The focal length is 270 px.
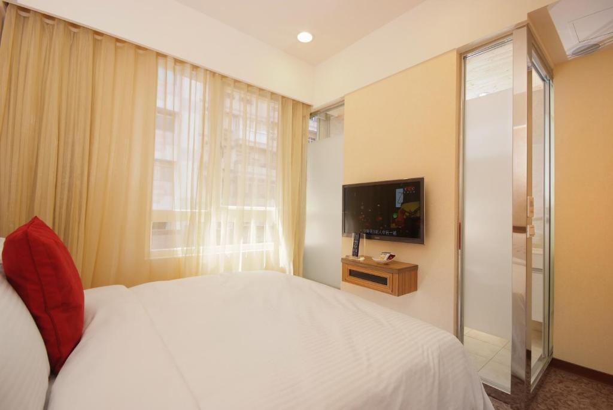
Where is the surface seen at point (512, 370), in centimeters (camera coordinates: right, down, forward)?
(135, 109, 177)

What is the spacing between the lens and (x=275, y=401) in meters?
0.69

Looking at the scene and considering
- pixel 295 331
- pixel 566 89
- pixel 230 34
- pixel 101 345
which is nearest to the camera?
pixel 101 345

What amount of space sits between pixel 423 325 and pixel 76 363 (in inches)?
49.3

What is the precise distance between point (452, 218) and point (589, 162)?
1.12m

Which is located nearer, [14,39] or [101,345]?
[101,345]

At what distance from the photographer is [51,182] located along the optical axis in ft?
6.81

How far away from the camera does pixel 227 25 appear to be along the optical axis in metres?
2.88

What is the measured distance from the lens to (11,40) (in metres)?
2.02

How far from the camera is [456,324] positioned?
2113 mm

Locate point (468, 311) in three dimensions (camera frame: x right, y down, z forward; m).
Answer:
(1.25, 0.82, 2.09)

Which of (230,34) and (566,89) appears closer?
(566,89)

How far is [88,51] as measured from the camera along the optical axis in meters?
2.27

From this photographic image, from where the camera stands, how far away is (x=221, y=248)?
2938 mm

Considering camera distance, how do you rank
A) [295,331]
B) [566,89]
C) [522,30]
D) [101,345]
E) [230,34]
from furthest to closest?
[230,34]
[566,89]
[522,30]
[295,331]
[101,345]

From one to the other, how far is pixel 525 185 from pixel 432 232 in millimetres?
721

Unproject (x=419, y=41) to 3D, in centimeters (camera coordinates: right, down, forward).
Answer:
(102, -148, 245)

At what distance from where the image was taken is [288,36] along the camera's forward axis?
9.93ft

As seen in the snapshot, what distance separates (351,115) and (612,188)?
2.23 metres

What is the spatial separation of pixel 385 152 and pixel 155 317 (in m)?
2.30

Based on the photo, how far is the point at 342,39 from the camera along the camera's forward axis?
303cm

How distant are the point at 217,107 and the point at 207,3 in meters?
0.93

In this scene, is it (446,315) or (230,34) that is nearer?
(446,315)
